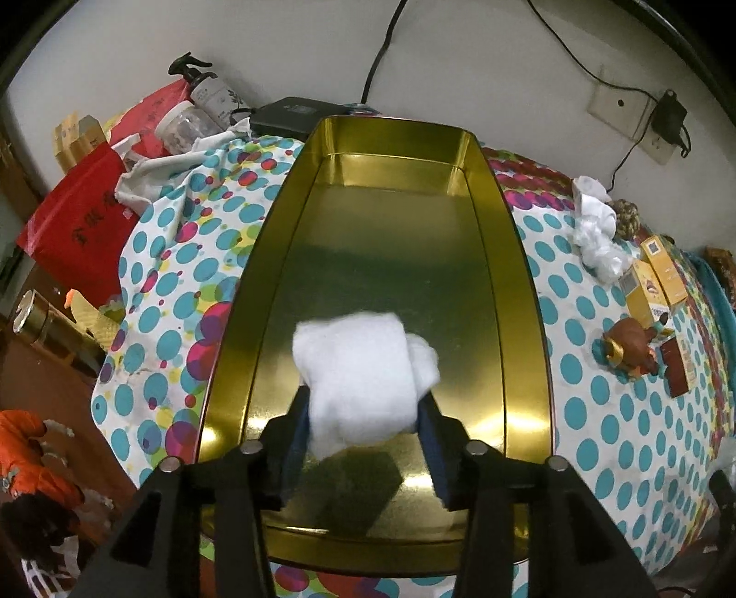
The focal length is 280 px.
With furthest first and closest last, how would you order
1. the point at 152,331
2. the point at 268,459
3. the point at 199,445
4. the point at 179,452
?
the point at 152,331, the point at 179,452, the point at 199,445, the point at 268,459

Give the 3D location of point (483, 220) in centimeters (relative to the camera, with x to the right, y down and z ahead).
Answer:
(10.1, -8.1, 21.2)

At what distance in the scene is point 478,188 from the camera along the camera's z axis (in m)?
0.220

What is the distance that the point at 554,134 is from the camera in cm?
26.6

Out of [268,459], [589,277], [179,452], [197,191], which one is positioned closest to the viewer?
[268,459]

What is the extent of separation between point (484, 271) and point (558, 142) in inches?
11.47

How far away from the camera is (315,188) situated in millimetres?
242

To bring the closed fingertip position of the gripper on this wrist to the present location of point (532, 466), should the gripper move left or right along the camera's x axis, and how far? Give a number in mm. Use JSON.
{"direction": "right", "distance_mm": 52}

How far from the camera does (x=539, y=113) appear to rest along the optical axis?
251mm

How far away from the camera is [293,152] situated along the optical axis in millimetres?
280

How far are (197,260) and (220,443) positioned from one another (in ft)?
0.535

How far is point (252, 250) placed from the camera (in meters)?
0.142

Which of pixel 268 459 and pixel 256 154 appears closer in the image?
pixel 268 459

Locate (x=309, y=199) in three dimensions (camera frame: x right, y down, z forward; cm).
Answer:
(-4.8, -10.5, 23.4)

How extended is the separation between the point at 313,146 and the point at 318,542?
291mm

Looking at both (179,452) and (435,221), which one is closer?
(179,452)

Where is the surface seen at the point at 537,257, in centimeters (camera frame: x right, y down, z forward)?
(15.8, -5.4, 21.8)

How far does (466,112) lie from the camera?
0.969ft

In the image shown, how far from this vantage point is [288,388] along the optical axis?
0.157m

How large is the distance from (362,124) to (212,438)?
0.290 metres

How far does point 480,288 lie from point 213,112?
43.5 cm

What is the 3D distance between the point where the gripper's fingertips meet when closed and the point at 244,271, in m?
0.084

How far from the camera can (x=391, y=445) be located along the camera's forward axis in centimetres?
14.5

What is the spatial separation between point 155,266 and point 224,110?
0.910ft

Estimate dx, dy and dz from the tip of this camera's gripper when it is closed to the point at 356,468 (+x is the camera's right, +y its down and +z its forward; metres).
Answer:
(-0.004, 0.048, 0.008)

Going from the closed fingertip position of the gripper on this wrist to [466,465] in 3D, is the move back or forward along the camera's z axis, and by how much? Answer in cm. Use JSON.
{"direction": "back", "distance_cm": 5.9}

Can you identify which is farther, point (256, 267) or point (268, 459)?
point (256, 267)
